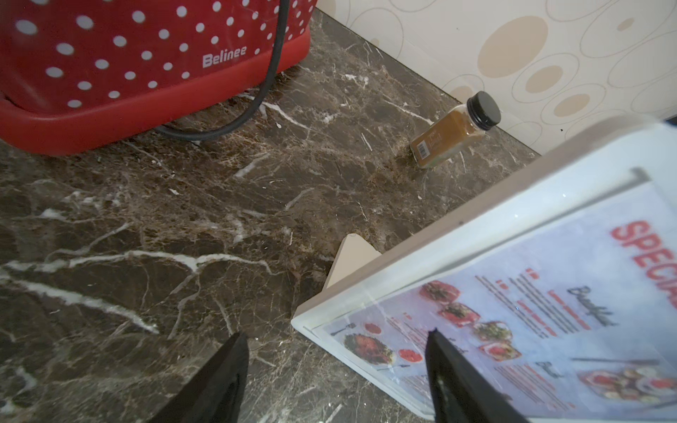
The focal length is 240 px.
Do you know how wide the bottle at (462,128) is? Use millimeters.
43 millimeters
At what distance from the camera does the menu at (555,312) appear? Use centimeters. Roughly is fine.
9 centimeters
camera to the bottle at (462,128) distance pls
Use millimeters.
288 millimeters
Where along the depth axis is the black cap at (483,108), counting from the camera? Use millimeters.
269 millimeters
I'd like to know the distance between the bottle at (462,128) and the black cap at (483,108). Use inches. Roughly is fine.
1 inch
